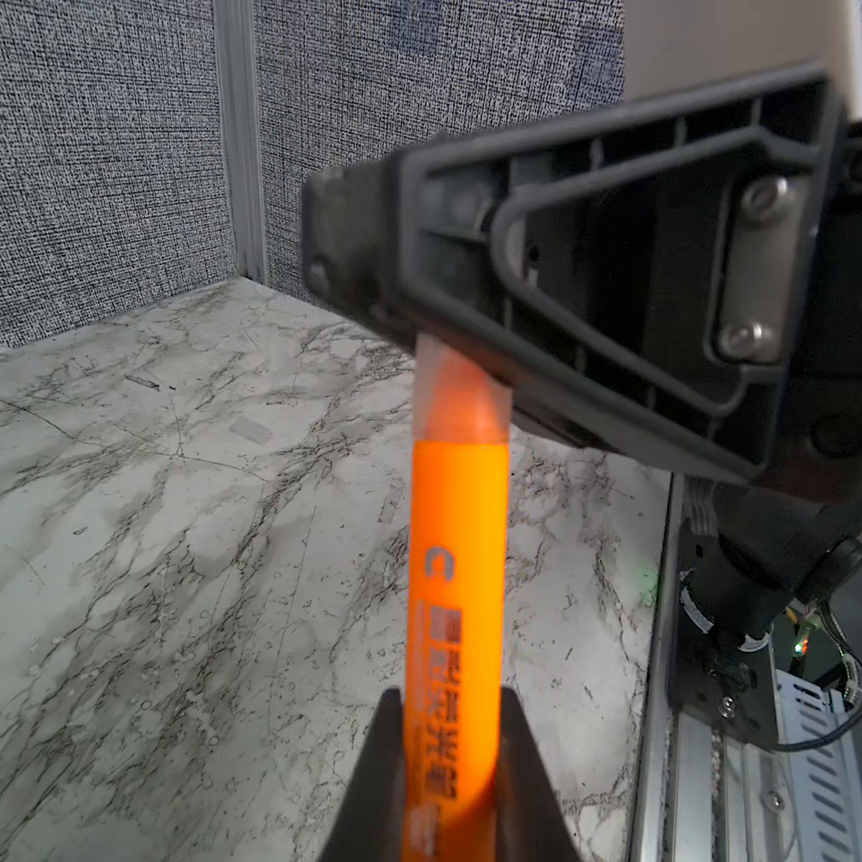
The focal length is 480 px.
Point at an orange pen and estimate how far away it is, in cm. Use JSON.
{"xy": [456, 590], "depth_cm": 7.2}
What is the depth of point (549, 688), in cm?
32.9
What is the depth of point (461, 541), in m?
0.072
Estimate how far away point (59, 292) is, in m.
0.594
